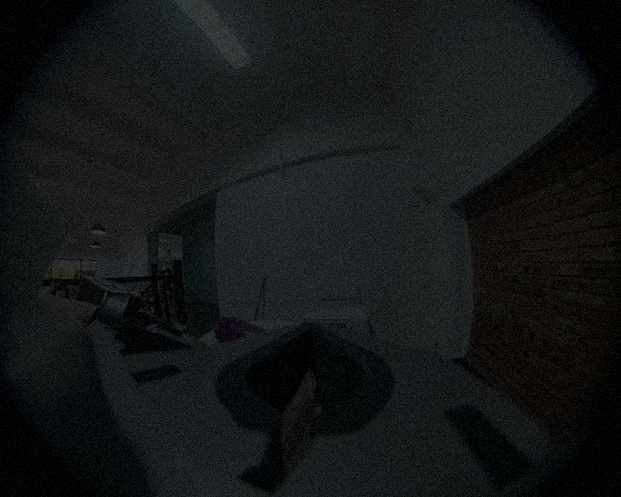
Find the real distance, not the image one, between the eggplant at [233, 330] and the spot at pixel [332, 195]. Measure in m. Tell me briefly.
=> About 1.33 metres.
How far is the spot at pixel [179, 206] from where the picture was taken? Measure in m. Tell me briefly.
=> Roughly 1.88 metres from the viewpoint.
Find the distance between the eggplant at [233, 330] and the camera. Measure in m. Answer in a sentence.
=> The camera is 0.17 metres from the eggplant at [233, 330].
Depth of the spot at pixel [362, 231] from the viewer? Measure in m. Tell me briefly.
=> Close to 1.22 metres.
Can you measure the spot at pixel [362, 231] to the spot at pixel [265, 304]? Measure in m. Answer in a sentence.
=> It's about 1.18 metres.
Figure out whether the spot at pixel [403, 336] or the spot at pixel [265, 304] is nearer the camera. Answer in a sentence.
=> The closer one is the spot at pixel [403, 336].
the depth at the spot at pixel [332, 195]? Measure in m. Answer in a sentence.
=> I'd estimate 1.31 metres.
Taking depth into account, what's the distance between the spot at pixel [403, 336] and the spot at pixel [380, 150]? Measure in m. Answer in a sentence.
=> They're about 1.75 metres apart.
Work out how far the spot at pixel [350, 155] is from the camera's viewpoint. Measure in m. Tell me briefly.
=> Roughly 1.28 metres from the viewpoint.
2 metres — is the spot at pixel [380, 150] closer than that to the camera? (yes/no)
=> yes
